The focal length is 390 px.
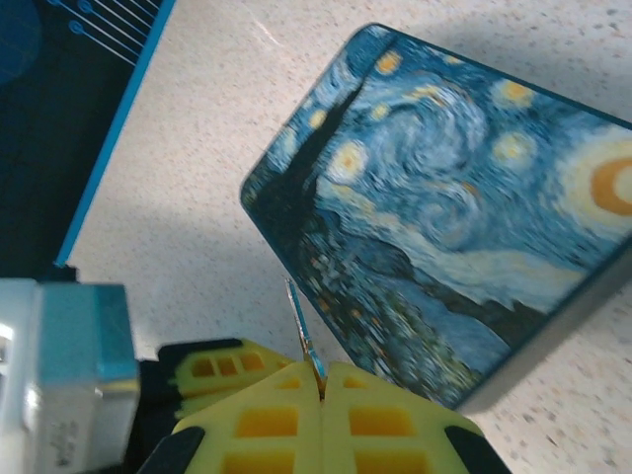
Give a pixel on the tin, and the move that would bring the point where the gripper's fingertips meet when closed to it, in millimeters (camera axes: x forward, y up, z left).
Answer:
(444, 197), offset (63, 52, -50)

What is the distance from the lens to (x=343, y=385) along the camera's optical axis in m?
0.080

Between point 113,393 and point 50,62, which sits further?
point 50,62

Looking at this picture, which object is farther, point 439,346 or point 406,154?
point 406,154

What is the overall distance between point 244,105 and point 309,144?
223mm

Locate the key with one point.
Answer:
(301, 331)

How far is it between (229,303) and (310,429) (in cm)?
27.7

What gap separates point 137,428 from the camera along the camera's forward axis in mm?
145

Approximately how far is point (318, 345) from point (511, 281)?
15.5 cm

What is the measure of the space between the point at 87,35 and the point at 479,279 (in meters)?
0.718

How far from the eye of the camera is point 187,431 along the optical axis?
0.063 meters

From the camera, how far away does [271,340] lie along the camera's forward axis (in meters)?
0.290

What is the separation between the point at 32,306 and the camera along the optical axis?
103mm

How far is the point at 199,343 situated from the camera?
0.179m

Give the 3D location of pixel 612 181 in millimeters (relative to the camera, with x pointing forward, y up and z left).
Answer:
(122, 19, -94)

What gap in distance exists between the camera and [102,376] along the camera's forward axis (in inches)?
3.74

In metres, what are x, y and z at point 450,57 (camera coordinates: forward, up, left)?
(0.173, 0.083, -0.060)

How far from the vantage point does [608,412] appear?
0.537ft

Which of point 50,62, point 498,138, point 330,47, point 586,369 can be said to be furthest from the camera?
point 50,62
